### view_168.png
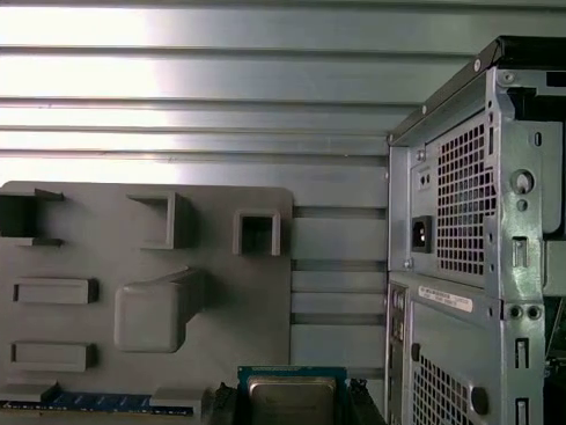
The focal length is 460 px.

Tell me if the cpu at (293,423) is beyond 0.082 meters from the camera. Yes
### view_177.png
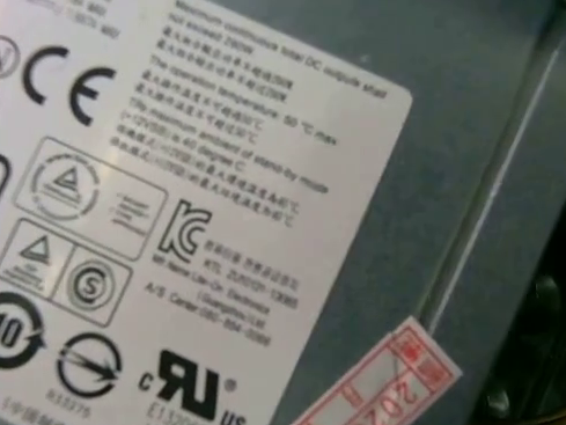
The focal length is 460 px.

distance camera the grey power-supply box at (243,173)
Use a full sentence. The z-distance from the camera to the grey power-supply box at (243,173) is 0.042 meters.
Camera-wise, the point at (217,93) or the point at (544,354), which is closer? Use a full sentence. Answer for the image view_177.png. Comparing the point at (217,93) and the point at (544,354), the smaller distance from the camera belongs to the point at (217,93).
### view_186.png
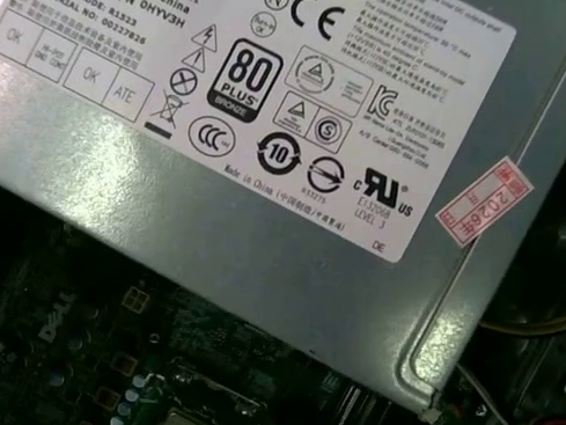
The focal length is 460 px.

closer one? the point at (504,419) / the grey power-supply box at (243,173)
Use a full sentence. In the comparison between the point at (504,419) and the grey power-supply box at (243,173), the closer to the camera is the grey power-supply box at (243,173).
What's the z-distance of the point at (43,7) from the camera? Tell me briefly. The point at (43,7) is at a depth of 0.075 meters.
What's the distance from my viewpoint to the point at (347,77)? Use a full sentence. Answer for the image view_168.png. Along the camera's viewing axis, the point at (347,77) is 0.353 meters out.
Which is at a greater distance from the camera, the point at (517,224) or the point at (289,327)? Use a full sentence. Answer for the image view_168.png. Of the point at (517,224) and the point at (289,327), the one farther from the camera is the point at (289,327).
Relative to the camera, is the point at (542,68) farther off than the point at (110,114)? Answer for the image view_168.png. No
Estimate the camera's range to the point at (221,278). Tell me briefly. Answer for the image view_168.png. The point at (221,278) sits 0.334 meters from the camera.
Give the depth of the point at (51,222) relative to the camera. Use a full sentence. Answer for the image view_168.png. Relative to the camera, the point at (51,222) sits at a depth of 0.333 meters.
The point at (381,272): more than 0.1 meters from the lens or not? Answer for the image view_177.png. No
